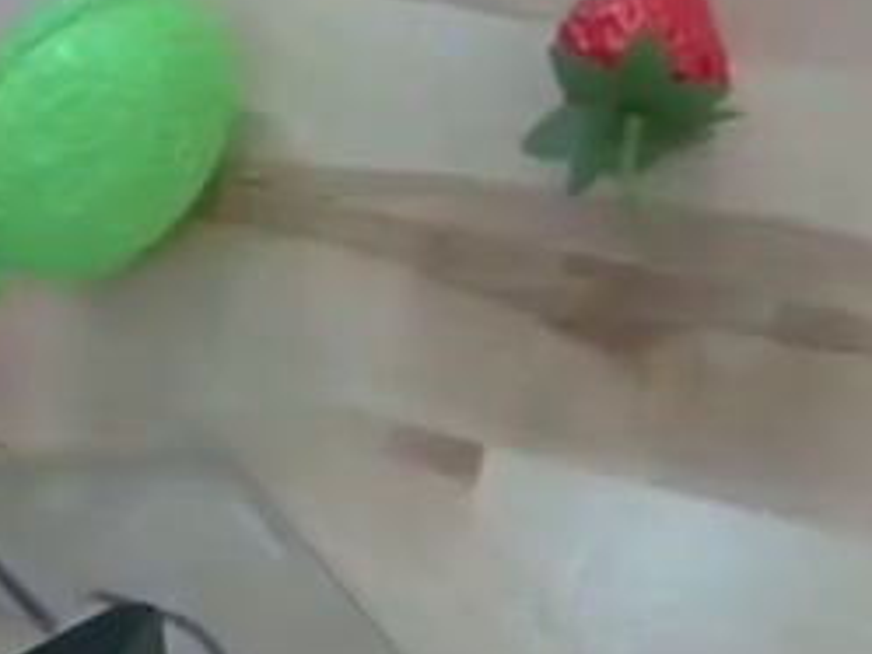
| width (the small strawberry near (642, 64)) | 0.034 m |
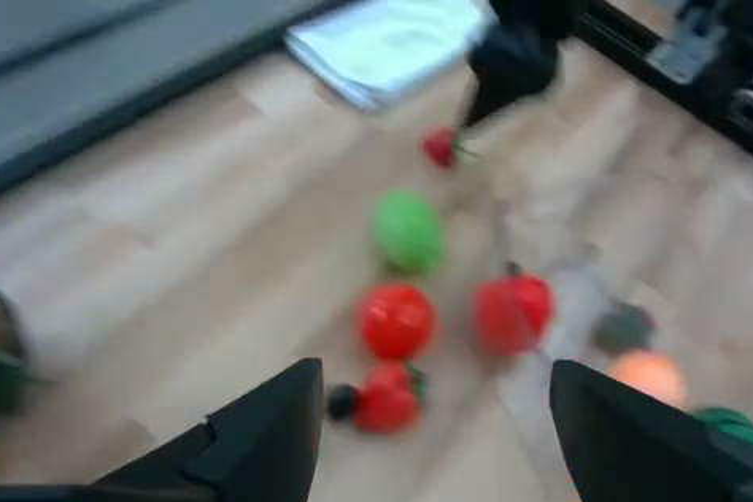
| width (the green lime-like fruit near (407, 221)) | 0.049 m |
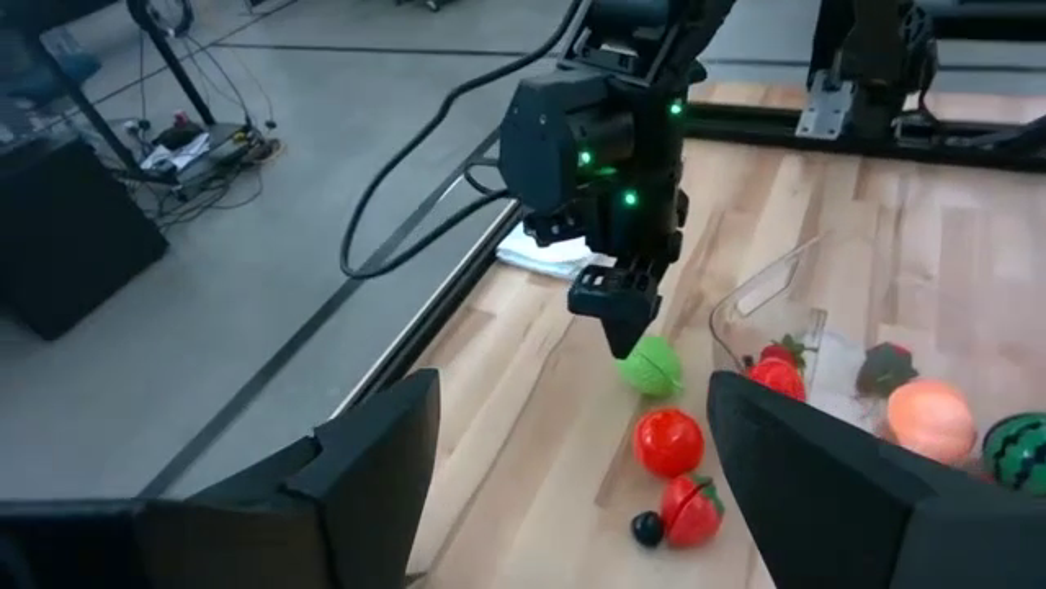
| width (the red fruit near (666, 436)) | 0.051 m |
